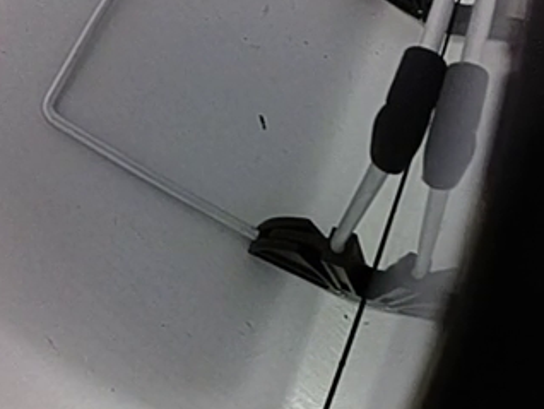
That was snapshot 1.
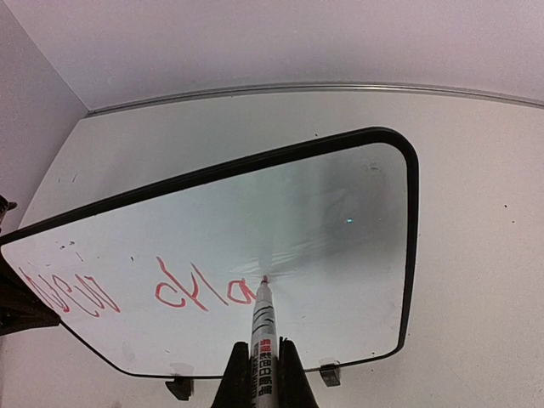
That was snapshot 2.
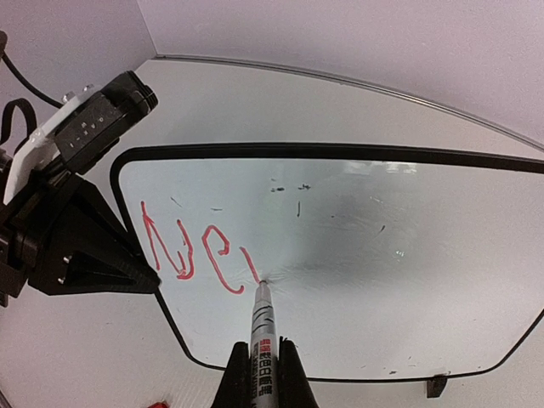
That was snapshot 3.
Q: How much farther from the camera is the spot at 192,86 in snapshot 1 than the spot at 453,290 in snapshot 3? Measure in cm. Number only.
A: 9.3
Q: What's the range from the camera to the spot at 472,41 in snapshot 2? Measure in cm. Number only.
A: 32.1
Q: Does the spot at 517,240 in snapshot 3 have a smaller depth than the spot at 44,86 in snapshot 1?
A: yes
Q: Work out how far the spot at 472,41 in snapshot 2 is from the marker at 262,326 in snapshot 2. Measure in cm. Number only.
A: 48.7
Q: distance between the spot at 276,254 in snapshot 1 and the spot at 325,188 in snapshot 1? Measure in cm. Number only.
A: 4.1
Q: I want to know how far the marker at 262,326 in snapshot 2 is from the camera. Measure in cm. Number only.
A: 9.8
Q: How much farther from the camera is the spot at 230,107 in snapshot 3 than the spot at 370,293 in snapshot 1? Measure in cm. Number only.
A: 23.2
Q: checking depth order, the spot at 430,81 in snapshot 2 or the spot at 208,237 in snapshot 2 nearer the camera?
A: spot at 208,237 in snapshot 2
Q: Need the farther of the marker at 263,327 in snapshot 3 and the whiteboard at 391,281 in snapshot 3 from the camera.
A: whiteboard
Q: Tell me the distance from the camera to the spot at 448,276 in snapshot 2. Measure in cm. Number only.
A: 26.2
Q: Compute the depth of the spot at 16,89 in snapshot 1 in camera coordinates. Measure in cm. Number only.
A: 20.8
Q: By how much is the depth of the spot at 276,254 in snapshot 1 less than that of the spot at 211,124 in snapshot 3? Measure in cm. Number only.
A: 22.5
